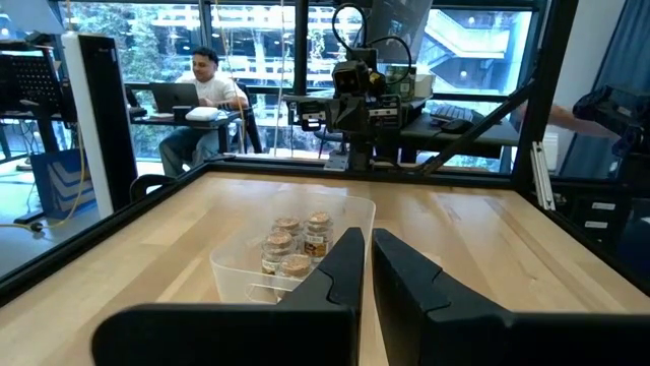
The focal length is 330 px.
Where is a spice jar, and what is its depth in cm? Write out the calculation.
Pixel: (319, 233)
Opposite edges: (303, 236), (332, 237)
Size in pixels = sqrt((332 - 303)^2 + (237 - 236)^2) = 29 px
Real size ≈ 3.8 cm
Distance = focal length * real size / size in pixels = 330 * 3.8 / 29 = 43.2 cm
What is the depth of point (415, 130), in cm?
110.9
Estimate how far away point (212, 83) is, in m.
2.510
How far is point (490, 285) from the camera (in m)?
0.393
